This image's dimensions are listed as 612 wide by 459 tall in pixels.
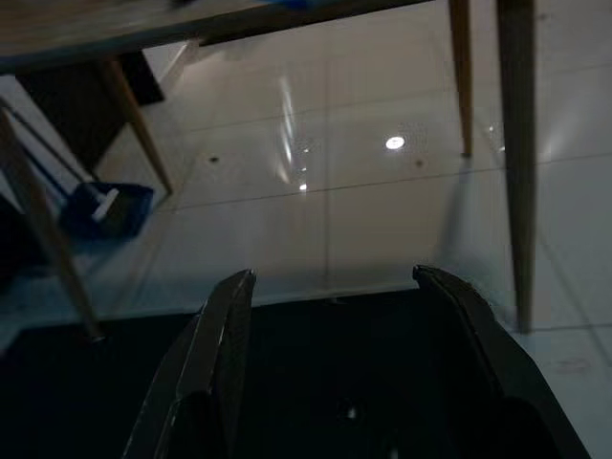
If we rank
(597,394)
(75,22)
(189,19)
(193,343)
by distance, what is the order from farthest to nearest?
(597,394), (75,22), (189,19), (193,343)

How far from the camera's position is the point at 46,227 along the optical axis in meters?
0.823

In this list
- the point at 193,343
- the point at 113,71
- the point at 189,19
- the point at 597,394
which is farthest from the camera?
the point at 113,71

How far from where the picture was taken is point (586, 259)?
0.925 metres

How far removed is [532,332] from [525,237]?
0.266m

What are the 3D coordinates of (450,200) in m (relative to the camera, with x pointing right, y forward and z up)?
(0.416, 1.152, 0.075)

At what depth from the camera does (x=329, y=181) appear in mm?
1328

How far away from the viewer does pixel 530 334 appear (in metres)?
0.829

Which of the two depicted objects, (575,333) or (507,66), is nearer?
(507,66)

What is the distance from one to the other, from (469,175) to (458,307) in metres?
1.230

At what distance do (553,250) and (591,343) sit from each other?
9.65 inches

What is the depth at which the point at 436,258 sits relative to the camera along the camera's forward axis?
101.0 cm

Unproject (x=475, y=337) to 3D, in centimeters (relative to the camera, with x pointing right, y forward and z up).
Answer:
(3.2, 7.6, -2.1)

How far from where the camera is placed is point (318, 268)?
1066mm

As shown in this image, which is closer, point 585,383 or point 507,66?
point 507,66

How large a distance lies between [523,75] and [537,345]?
1.839 feet

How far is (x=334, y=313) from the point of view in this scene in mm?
952

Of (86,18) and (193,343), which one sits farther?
(86,18)

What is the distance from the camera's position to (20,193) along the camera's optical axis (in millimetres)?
771

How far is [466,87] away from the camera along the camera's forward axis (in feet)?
3.443

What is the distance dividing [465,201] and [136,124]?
1000 mm

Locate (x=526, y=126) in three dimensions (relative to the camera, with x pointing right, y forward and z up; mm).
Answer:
(318, 574, 145)

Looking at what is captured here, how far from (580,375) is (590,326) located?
0.381 feet
